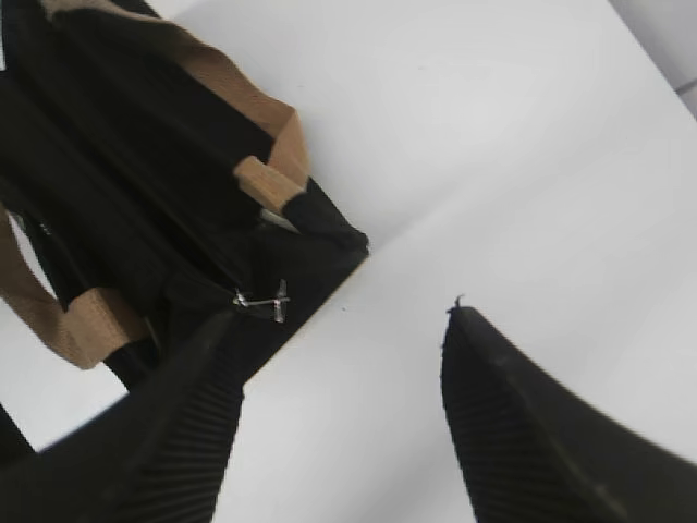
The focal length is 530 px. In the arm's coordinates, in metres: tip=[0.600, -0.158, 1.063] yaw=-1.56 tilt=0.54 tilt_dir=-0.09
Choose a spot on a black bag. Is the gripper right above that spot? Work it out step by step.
Black bag: pixel (120, 175)
Going straight down, the gripper lands at: (316, 316)
Offset right in the image ≈ -0.124 m
Offset up in the image ≈ 0.091 m
Image right, in the arm's axes = (cos(yaw), sin(yaw)) = (cos(-1.56), sin(-1.56)) = (0.011, -1.000)
Image up, in the arm's axes = (-sin(yaw), cos(yaw)) = (1.000, 0.011)
Move = offset right × image right + offset up × image up = -0.124 × (0.011, -1.000) + 0.091 × (1.000, 0.011) = (0.090, 0.125) m
Goal = tip + move = (0.600, -0.158) + (0.090, 0.125) = (0.690, -0.033) m
Length of the move = √(0.090² + 0.125²) = 0.154 m
Lined up (within 0.02 m)? 0.154 ≥ 0.02, so no
